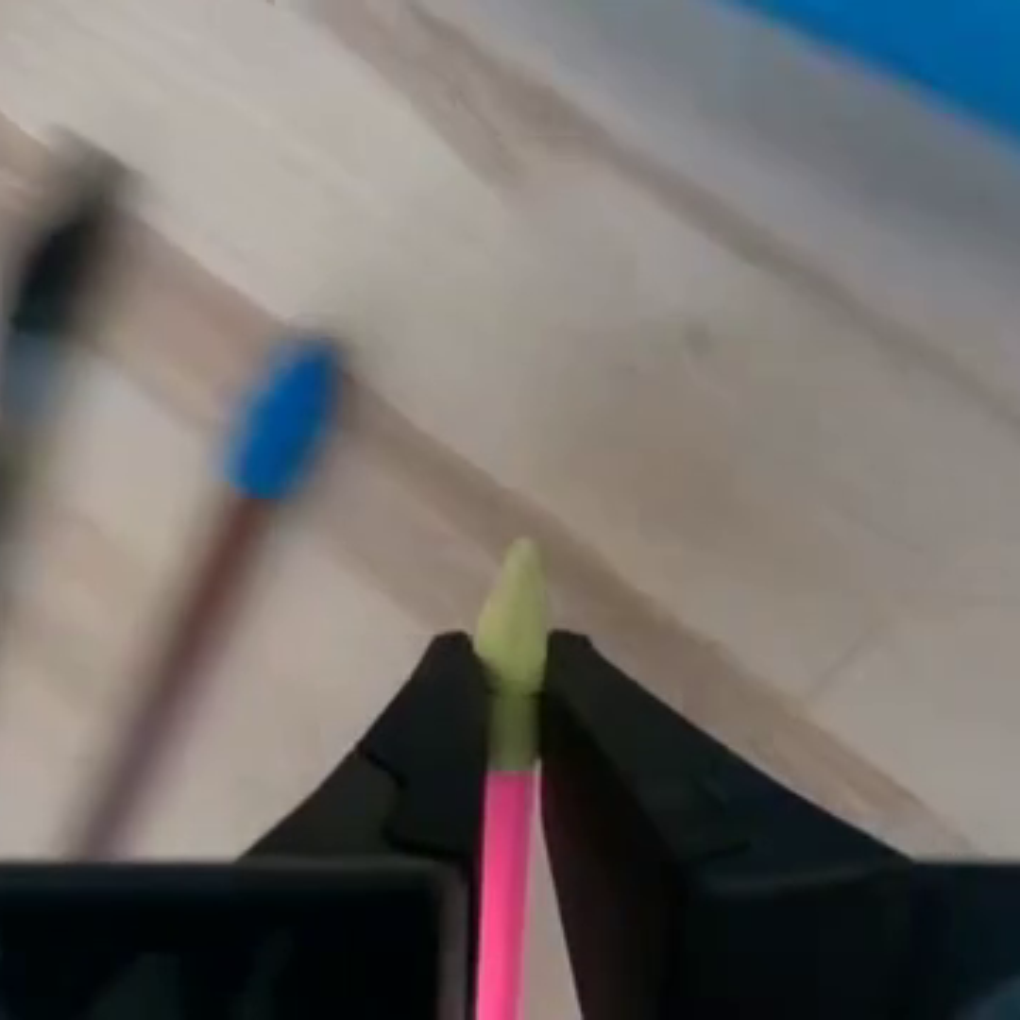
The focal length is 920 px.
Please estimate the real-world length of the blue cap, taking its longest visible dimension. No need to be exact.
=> 25 mm
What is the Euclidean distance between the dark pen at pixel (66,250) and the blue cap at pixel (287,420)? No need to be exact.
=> 46 mm
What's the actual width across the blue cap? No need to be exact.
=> 12 mm
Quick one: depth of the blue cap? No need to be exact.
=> 131 mm
